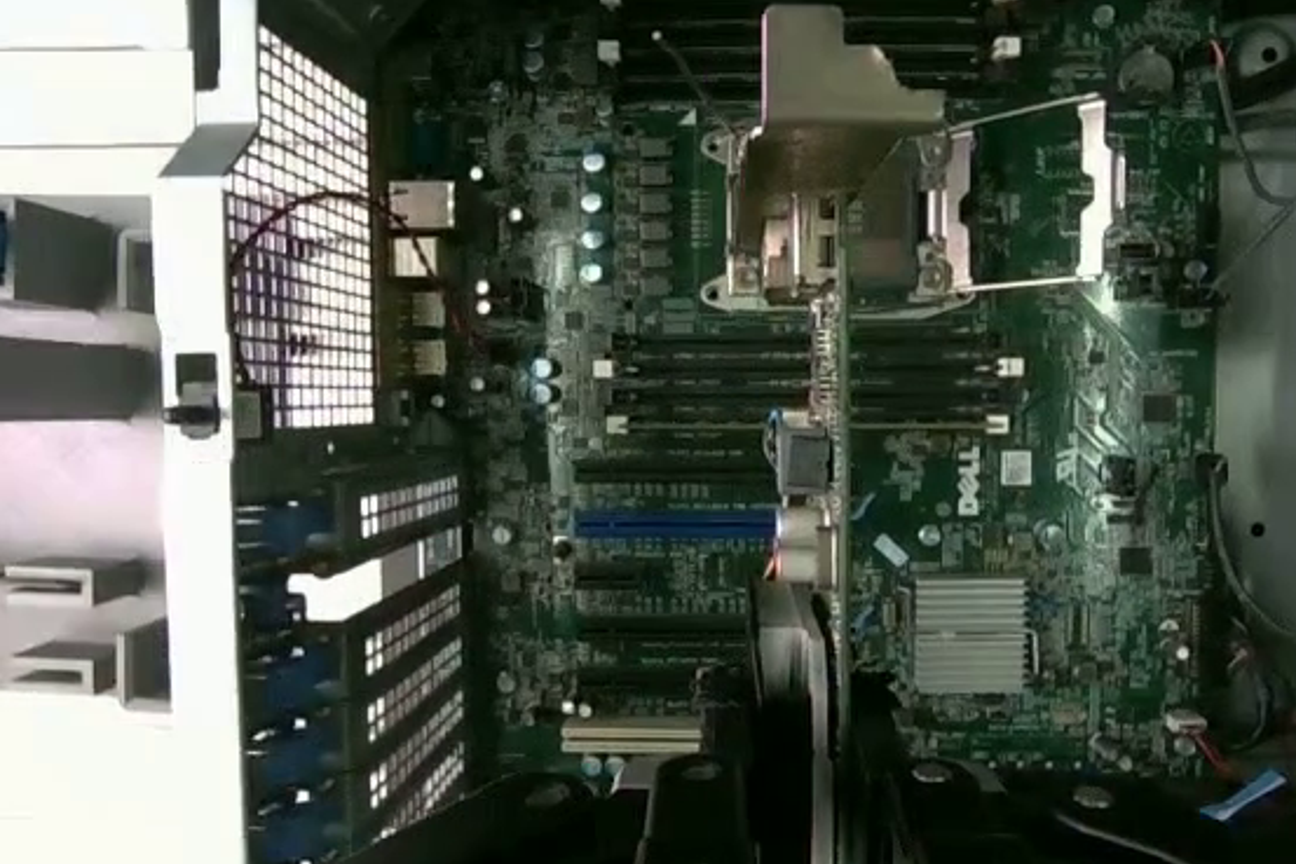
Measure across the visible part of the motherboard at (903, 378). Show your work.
Physical span ≈ 29.8 cm
Opposite edges: (426, 384), (1213, 375)
Span in pixels = √((1213 − 426)² + (384 − 375)²) = 787 px
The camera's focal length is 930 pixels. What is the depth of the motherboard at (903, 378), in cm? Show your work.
Distance = focal length × physical span ÷ span in pixels = 930 × 29.8 ÷ 787 = 35.2 cm
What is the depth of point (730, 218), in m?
0.35
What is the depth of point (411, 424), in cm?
33.8
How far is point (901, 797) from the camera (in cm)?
10.4
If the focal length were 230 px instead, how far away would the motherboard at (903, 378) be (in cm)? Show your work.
Distance = focal length × physical span ÷ span in pixels = 230 × 29.8 ÷ 787 = 8.7 cm
